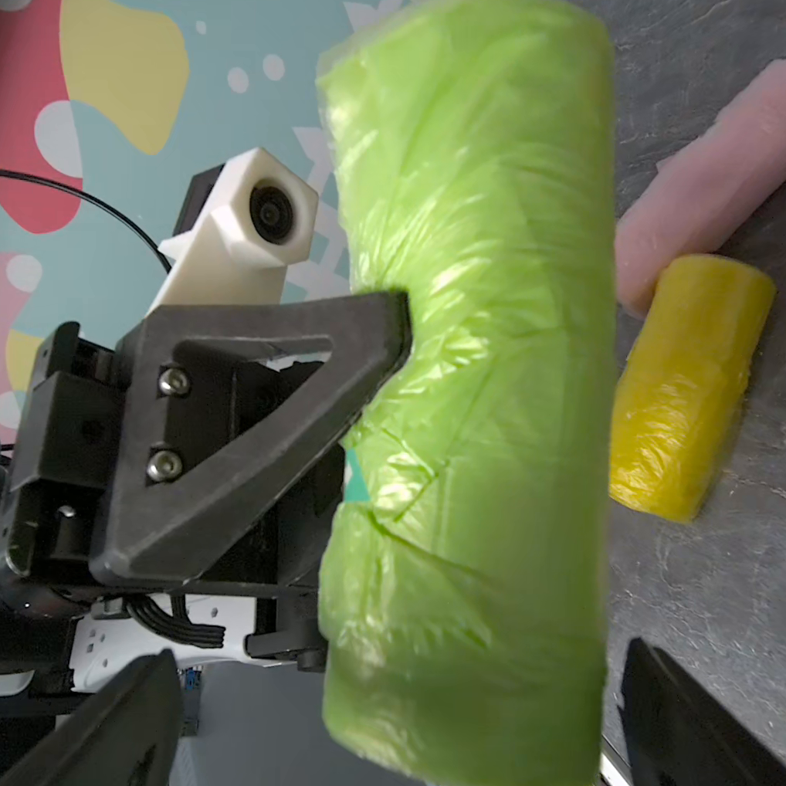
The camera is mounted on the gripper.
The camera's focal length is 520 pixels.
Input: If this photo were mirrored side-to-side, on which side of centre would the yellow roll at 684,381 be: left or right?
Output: Left.
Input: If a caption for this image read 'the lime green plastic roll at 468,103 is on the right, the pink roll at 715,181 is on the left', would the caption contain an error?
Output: Yes.
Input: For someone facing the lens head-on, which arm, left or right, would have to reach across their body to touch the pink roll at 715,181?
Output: Right.
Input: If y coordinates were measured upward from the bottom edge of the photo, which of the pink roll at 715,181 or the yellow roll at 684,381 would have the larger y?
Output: The pink roll.
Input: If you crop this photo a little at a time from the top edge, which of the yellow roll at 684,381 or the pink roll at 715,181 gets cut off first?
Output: The pink roll.
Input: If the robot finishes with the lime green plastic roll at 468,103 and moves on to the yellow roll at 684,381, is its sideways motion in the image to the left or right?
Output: Right.
